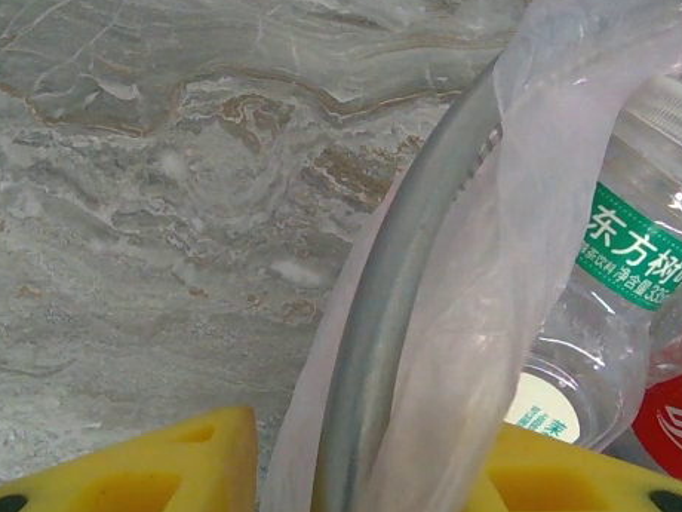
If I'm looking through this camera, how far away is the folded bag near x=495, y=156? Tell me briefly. Roughly 8.4 cm.
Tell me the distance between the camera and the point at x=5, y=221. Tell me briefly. Somewhere near 34.8 cm.
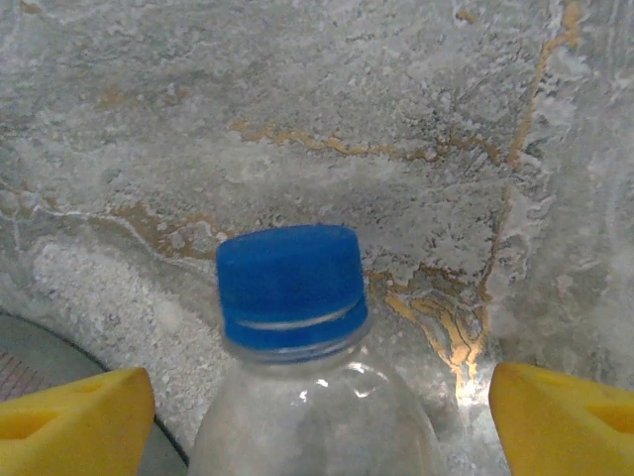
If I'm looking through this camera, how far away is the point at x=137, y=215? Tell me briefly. Roughly 12.9 cm.
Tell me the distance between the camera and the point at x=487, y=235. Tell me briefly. Somewhere near 9.4 cm.
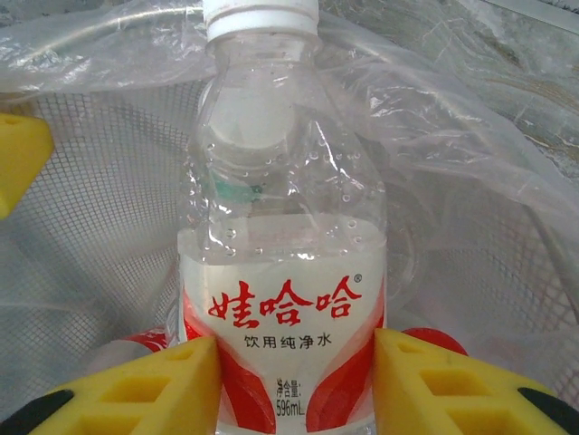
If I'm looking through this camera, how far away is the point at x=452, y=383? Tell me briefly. Roughly 7.2 cm.
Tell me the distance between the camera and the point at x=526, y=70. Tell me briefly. Somewhere near 36.9 cm.
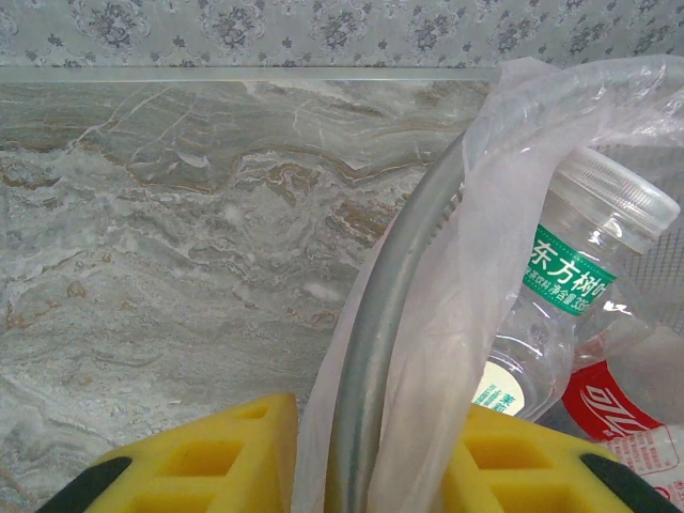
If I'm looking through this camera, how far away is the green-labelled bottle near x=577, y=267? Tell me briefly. Roughly 13.6 cm.
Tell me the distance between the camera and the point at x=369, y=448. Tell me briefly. Somewhere near 6.5 cm.
